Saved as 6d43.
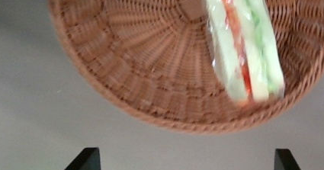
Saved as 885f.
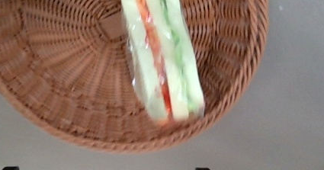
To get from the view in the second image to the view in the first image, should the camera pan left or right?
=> Left
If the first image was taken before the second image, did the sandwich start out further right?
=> Yes
